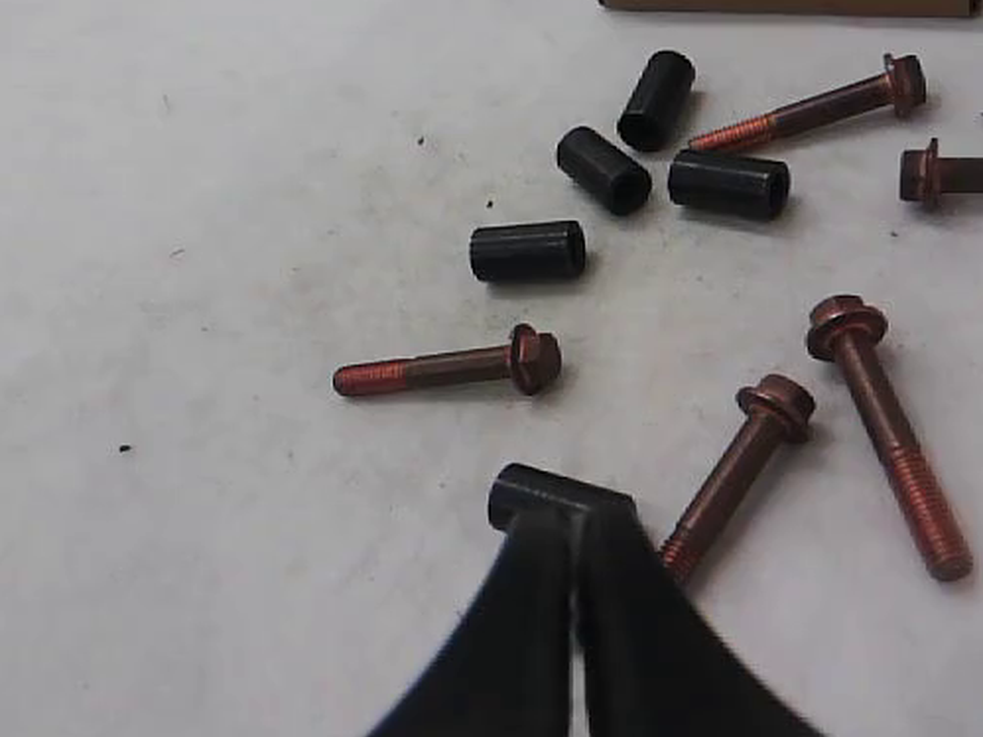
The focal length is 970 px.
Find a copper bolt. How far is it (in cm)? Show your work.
Location: (846, 334)
Edges: (834, 299), (935, 577)
Size in the image = sqrt((935 - 834)**2 + (577 - 299)**2) = 296 px
True size ~ 6.8 cm
Distance from the camera = focal length * true size / size in the image = 970 * 6.8 / 296 = 22.3 cm
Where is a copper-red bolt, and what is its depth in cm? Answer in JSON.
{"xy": [928, 176], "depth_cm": 25.9}
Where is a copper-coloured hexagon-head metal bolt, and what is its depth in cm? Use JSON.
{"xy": [781, 406], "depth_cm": 22.4}
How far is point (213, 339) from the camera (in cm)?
32.2
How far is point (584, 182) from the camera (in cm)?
30.5
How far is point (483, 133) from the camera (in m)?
0.354
